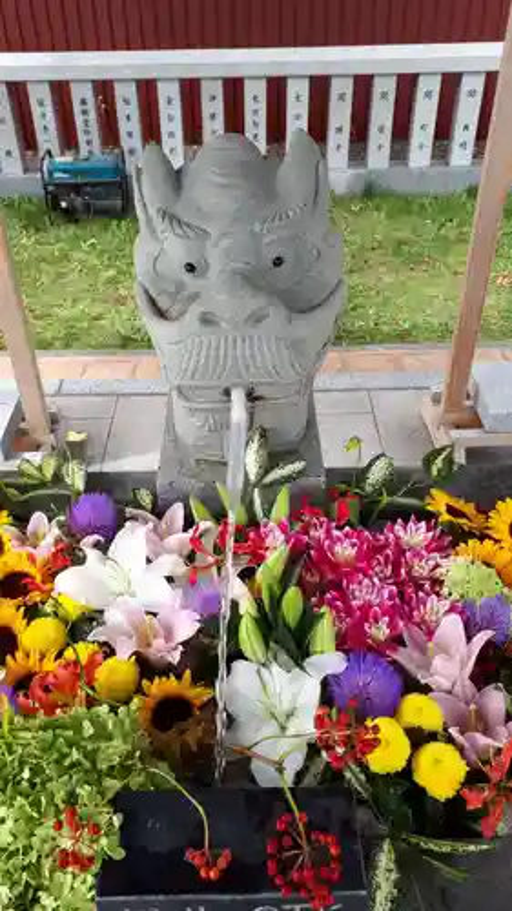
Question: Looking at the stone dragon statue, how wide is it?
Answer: About 0.32 metres.

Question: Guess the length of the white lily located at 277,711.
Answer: About 0.18 metres.

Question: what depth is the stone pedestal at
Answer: About 2.34 metres.

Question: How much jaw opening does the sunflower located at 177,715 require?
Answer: About 0.10 metres.

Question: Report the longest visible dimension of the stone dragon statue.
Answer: About 0.50 metres.

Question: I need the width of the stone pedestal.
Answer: About 0.29 metres.

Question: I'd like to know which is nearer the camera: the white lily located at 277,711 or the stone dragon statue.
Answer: The white lily.

